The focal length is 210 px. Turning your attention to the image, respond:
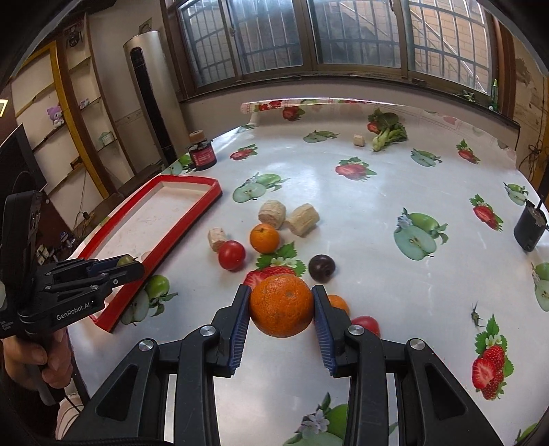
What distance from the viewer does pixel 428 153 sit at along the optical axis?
1.232 ft

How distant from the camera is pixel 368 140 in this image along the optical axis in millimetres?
444

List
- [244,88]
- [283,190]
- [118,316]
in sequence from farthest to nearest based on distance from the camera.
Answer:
1. [244,88]
2. [283,190]
3. [118,316]

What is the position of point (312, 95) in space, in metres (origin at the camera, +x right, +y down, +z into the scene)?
(0.212, -0.919, 1.147)

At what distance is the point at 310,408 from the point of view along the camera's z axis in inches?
4.99

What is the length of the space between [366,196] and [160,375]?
315 mm

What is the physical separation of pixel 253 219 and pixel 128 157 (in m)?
2.050

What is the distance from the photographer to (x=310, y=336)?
174mm

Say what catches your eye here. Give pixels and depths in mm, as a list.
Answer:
- large orange (280, 305): 102 mm
- plum (322, 269): 200 mm
- worktop (360, 213): 272 mm

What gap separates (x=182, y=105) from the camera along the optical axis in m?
1.736

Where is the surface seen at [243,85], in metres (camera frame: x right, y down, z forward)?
(-0.282, -1.168, 1.320)

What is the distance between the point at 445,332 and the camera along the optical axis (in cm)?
14.2

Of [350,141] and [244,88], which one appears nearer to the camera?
[350,141]

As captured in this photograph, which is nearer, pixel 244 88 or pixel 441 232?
pixel 441 232

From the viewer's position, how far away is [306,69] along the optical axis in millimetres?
1110

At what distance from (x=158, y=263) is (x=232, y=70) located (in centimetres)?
195.5

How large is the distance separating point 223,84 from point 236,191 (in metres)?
1.770

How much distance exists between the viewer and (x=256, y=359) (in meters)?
0.165
